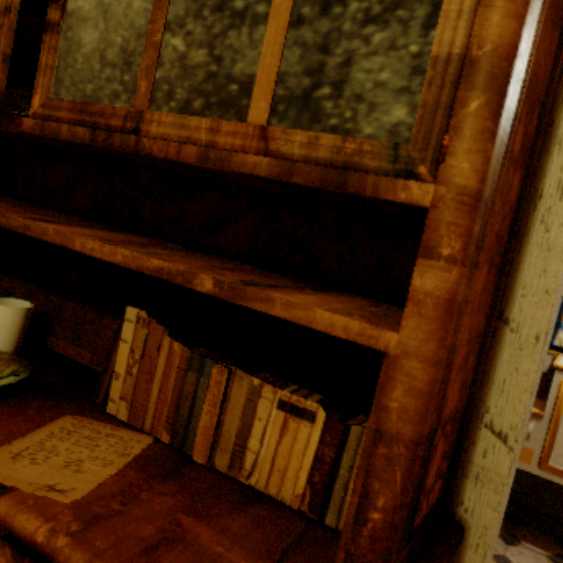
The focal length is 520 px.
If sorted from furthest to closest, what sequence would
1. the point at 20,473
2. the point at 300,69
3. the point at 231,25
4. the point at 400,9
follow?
1. the point at 20,473
2. the point at 231,25
3. the point at 300,69
4. the point at 400,9

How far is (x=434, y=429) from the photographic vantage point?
75cm

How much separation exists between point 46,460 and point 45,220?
506 millimetres

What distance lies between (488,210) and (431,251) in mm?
126

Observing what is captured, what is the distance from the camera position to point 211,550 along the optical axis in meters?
0.81

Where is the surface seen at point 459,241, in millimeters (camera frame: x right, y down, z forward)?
(229, -51, 650)

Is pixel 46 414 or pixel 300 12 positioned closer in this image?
pixel 300 12

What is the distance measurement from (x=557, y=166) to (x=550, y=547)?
2.80 meters

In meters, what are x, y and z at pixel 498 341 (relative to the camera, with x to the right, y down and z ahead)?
(0.44, 0.12, 1.01)

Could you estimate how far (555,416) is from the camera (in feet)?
8.86

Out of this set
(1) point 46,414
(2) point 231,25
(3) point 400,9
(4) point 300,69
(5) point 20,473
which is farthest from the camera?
(1) point 46,414

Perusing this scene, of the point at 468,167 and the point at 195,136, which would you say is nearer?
the point at 468,167

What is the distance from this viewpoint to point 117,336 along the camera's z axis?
4.10ft

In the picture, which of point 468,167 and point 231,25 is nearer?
point 468,167

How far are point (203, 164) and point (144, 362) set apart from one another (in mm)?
509

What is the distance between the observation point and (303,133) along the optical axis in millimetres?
763

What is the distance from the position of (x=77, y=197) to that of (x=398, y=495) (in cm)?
131

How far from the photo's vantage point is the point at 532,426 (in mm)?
2777

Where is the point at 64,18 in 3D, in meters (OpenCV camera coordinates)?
(-0.42, -0.51, 1.07)

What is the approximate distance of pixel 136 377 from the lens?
119 centimetres

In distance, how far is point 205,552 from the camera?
2.63 ft

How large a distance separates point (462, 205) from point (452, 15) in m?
0.24

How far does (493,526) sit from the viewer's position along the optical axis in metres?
1.00
